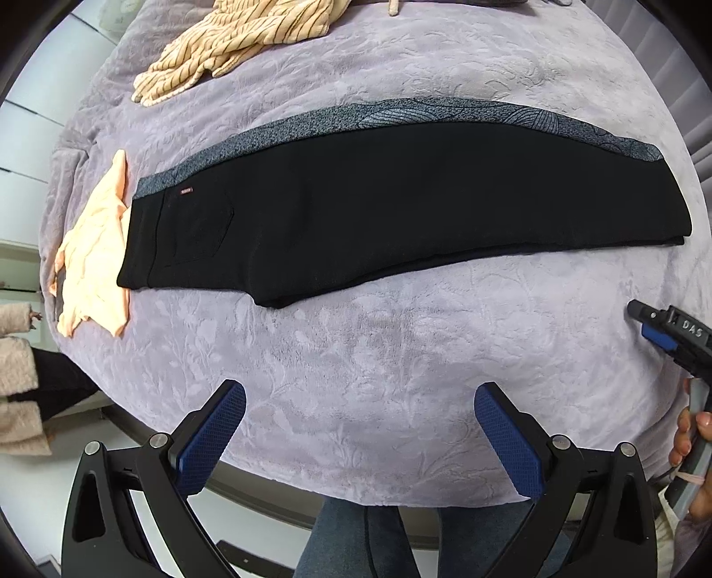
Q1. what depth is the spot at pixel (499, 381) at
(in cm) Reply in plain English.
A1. 20.8 cm from the camera.

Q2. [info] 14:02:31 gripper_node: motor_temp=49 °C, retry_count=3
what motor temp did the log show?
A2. 49 °C

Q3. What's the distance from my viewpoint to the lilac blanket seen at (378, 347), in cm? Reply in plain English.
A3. Depth: 23.4 cm.

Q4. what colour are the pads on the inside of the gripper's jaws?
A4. the pads are blue.

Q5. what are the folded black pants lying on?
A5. they're lying on a soft, plush blanket on a bed.

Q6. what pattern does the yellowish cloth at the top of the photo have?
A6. dark stripes

